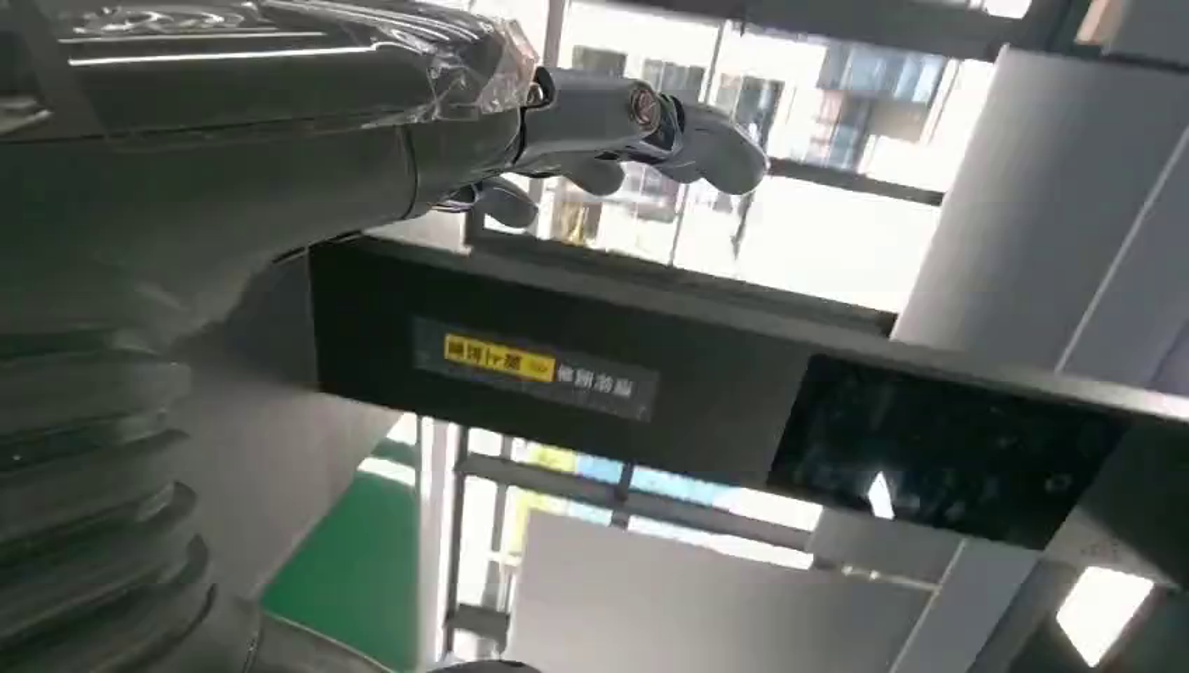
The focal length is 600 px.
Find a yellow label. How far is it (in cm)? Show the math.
Location: (469, 351)
Endpoints: (445, 346), (554, 371)
Size in pixels = sqrt((554 - 445)^2 + (371 - 346)^2) = 112 px
True size: about 9.6 cm
Depth = focal length * true size / size in pixels = 600 * 9.6 / 112 = 51.4 cm
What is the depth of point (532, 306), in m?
0.479
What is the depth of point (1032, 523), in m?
0.472
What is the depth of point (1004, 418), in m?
0.442
